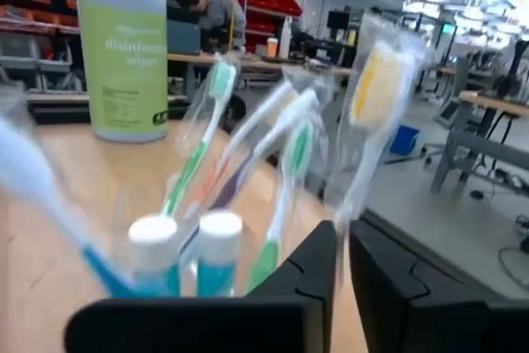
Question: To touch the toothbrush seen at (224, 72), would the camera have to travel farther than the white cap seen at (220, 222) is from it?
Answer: Yes.

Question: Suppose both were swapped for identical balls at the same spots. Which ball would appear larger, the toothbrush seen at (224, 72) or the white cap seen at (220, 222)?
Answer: The white cap.

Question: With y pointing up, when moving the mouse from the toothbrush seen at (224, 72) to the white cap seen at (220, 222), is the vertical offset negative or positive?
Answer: Negative.

